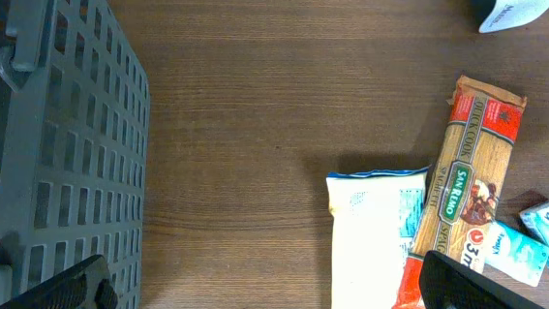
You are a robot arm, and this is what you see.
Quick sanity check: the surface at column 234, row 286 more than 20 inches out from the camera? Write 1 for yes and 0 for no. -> 0
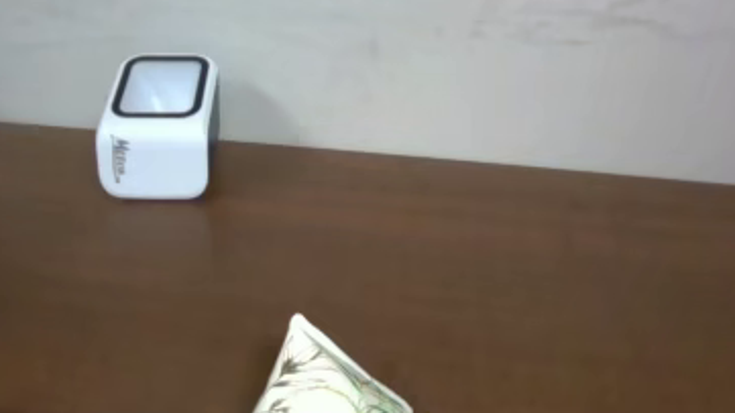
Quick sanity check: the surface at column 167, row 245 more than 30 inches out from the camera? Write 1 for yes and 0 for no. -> 0
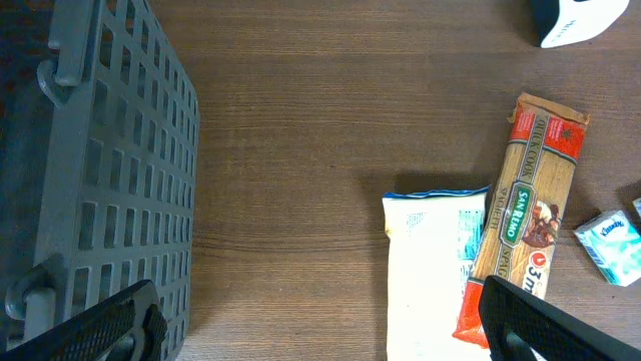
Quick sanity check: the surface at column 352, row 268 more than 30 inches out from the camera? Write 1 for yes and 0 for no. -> 0
